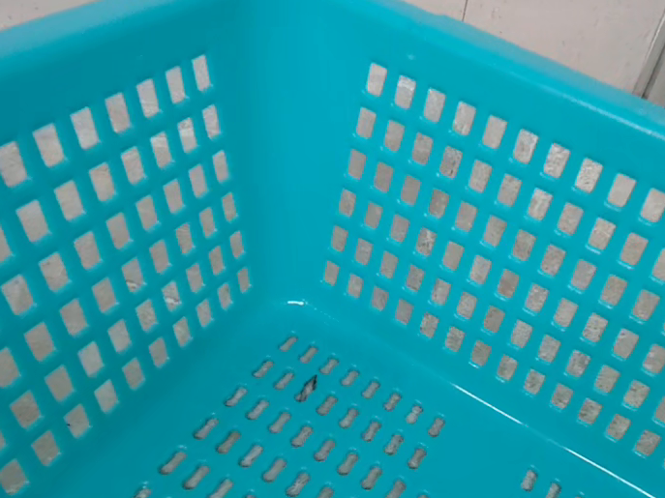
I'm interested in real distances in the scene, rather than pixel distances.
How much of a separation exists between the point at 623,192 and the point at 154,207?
0.15 metres

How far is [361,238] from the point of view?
9.73 inches

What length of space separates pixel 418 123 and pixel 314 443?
0.348 feet

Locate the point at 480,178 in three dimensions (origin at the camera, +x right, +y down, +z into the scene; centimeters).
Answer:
(5.1, -2.1, 21.8)

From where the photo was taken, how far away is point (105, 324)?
0.699 ft

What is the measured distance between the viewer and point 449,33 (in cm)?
20.9

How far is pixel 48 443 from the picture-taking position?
0.20m

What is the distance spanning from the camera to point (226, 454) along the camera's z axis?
0.21 metres

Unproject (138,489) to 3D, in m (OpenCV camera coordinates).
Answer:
(-0.057, 0.069, 0.200)

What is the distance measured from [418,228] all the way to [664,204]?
8.4 centimetres

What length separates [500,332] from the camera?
22.5 cm

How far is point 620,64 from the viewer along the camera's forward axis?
0.46 meters

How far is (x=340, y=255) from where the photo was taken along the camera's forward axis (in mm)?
254

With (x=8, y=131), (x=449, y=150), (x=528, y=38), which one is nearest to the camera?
(x=8, y=131)

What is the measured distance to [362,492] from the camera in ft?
0.67

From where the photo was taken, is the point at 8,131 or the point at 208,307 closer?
the point at 8,131

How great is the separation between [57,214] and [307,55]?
94 mm

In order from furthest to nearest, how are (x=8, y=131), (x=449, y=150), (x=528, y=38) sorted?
(x=528, y=38)
(x=449, y=150)
(x=8, y=131)

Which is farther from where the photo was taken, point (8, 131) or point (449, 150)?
point (449, 150)

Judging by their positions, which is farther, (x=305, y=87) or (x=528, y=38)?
(x=528, y=38)

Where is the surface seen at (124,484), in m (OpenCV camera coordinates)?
(-0.061, 0.068, 0.201)

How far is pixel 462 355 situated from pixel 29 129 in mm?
150

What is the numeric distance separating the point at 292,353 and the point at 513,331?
8.3 cm
